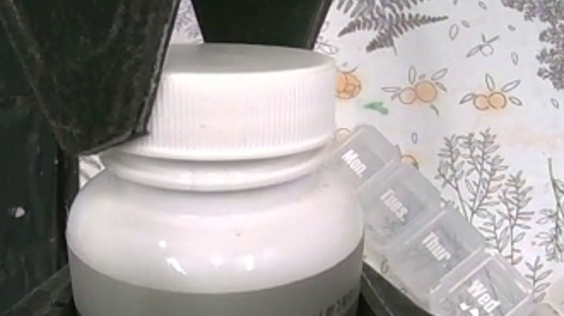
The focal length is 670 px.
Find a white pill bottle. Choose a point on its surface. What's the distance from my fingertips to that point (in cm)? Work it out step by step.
Where the fingertips would meet: pixel (221, 271), depth: about 14.9 cm
White pill bottle: pixel (217, 241), depth: about 9.5 cm
Ahead = object depth - fingertip depth = 9.5 - 14.9 = -5.4 cm
Right of the fingertips: about 0.0 cm
Down from the fingertips: about -1.1 cm
Straight-line distance = sqrt(ahead^2 + right^2 + down^2) = sqrt((-5.4)^2 + 0.0^2 + (-1.1)^2) = 5.5 cm
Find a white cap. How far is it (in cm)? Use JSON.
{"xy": [233, 101], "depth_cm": 9.1}
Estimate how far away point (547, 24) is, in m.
0.362
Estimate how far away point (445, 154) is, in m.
0.344
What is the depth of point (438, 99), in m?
0.357
